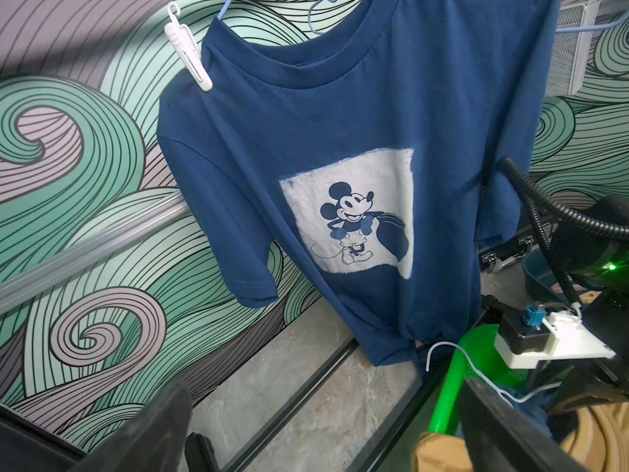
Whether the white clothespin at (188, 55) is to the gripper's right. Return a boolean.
False
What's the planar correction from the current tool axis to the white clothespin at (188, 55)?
0.137 m left; 0.115 m up
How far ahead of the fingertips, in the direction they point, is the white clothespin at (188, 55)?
0.263 m
